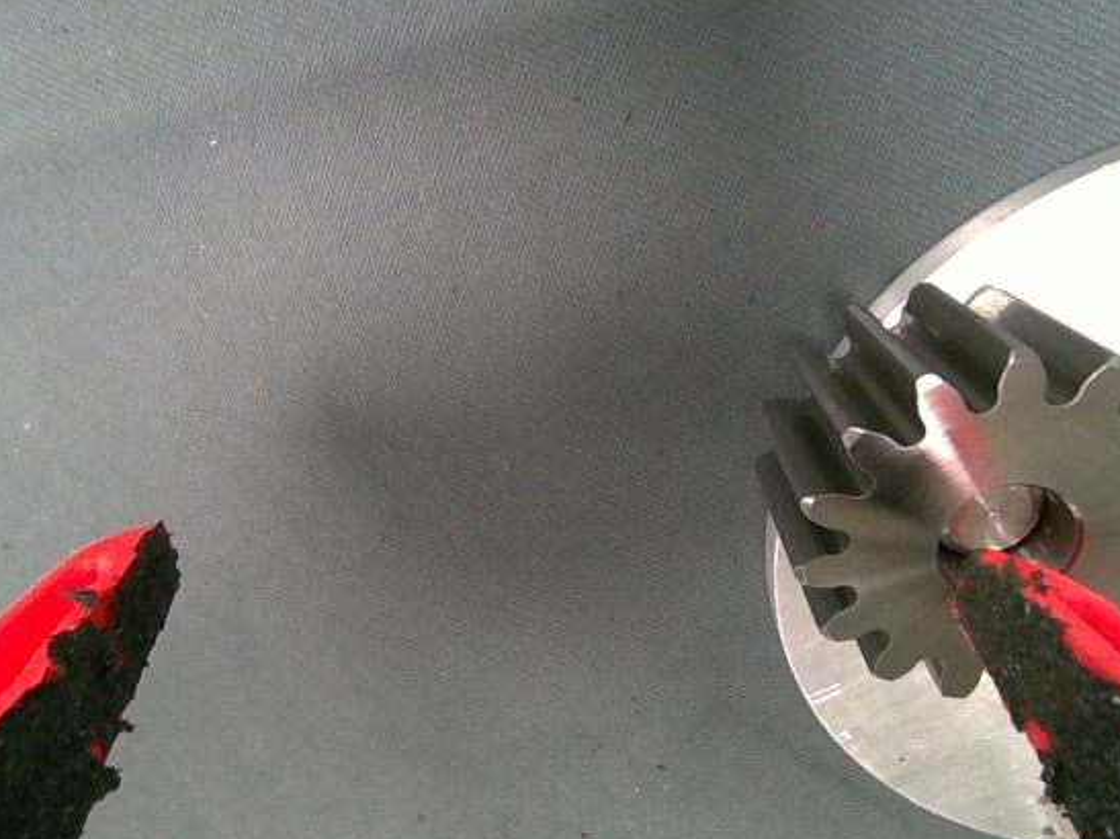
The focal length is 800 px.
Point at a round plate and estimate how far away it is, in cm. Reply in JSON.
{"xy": [1053, 244], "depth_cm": 11.9}
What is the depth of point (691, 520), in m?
0.147
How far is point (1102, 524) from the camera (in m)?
0.100
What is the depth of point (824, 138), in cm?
12.1
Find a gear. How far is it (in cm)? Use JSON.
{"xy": [959, 432], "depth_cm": 9.7}
